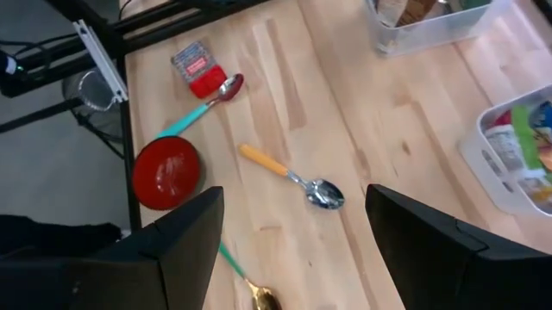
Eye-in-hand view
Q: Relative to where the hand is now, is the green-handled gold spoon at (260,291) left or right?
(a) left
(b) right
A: (a)
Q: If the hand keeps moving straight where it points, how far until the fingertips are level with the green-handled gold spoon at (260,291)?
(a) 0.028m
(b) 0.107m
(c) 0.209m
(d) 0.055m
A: (c)
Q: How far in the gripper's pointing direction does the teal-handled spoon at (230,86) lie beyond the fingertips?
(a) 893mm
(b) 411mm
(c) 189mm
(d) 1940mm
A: (b)
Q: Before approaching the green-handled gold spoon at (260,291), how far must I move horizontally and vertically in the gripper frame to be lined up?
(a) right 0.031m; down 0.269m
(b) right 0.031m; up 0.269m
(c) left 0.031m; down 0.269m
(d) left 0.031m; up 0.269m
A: (c)
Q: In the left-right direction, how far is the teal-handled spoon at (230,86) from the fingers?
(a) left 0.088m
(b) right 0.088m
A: (a)
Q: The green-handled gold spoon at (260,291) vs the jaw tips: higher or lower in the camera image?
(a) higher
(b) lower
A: (b)
